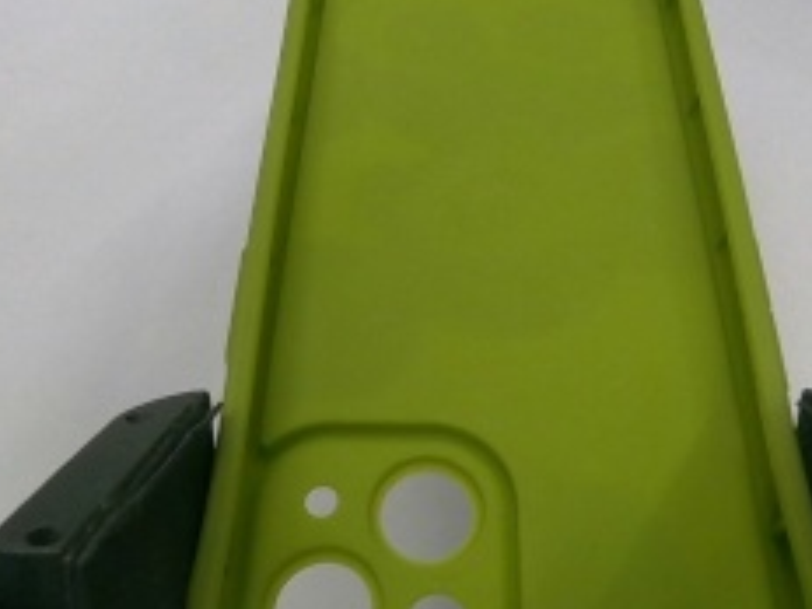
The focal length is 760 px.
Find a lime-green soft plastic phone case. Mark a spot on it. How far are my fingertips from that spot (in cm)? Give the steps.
Where the fingertips would meet: at (485, 442), depth ≈ 11.4 cm
Lime-green soft plastic phone case: at (505, 355), depth ≈ 10.0 cm
Ahead = object depth - fingertip depth = 10.0 - 11.4 = -1.4 cm
Right of the fingertips ≈ 0.2 cm
Down from the fingertips ≈ -1.2 cm
Distance = sqrt(ahead^2 + right^2 + down^2) = sqrt((-1.4)^2 + 0.2^2 + (-1.2)^2) = 1.9 cm
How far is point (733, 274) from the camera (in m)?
0.10
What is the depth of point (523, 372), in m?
0.10
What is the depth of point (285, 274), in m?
0.11
